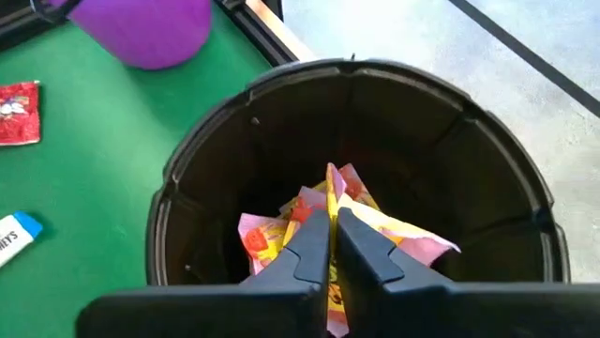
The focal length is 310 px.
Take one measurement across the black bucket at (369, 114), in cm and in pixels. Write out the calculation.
Physical size: about 17.4 cm
Edge pixels: (164, 173), (536, 170)
Size in the image = sqrt((536 - 164)^2 + (173 - 170)^2) = 372 px
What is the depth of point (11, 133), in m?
0.289
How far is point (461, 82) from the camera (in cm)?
136.5
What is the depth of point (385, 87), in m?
0.174
